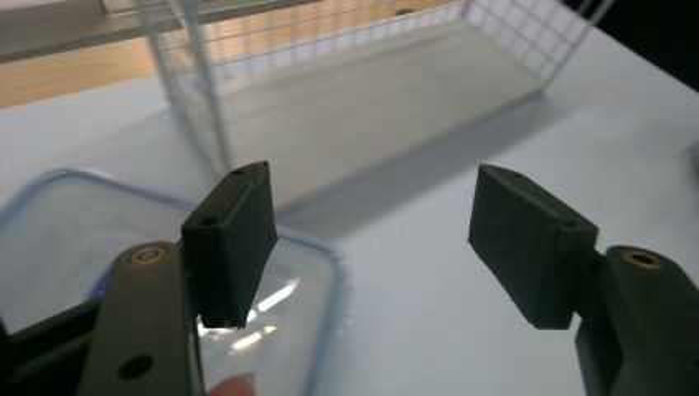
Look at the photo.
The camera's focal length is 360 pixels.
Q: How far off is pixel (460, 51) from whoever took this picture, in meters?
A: approximately 0.445 meters
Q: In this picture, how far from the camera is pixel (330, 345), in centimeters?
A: approximately 24.3 centimeters
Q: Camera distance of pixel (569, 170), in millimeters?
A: approximately 376 millimeters
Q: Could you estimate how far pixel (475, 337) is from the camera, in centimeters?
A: approximately 26.1 centimeters
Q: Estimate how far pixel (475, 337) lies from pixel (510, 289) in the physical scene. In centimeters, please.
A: approximately 19.4 centimeters
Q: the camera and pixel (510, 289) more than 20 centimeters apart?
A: no
